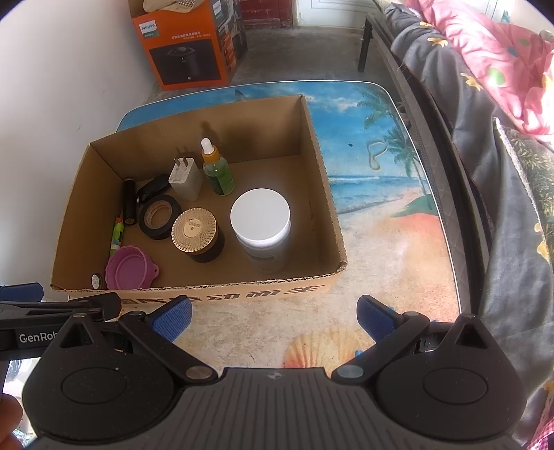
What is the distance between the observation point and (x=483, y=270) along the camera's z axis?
0.300m

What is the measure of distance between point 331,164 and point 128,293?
0.307 meters

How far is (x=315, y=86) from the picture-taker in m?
0.439

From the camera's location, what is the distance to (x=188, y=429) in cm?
3.7

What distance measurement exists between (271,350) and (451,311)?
9.01 inches

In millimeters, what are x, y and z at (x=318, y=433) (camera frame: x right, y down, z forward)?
(8, 37, 38)

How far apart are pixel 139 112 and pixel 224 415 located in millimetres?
587

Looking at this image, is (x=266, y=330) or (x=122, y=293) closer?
(x=122, y=293)

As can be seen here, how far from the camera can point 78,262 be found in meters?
0.247

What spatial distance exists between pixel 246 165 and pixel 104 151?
21.4cm

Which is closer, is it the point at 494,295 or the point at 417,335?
the point at 417,335

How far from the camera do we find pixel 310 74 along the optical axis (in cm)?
115.4

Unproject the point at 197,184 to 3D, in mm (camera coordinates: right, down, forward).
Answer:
(-107, -71, 343)

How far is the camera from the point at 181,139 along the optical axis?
313mm

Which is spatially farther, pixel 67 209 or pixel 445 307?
pixel 445 307

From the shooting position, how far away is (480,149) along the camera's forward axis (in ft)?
0.988

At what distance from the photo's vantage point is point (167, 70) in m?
1.066

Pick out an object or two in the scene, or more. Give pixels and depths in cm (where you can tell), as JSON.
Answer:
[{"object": "white-capped bottle", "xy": [262, 228], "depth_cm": 20.9}, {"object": "rubber band", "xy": [375, 154]}, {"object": "white charger", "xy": [185, 180], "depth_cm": 30.8}, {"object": "orange appliance carton", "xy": [187, 45], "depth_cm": 92.2}, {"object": "open cardboard box", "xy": [326, 194], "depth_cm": 21.3}, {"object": "purple lid", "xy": [129, 268], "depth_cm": 30.8}]
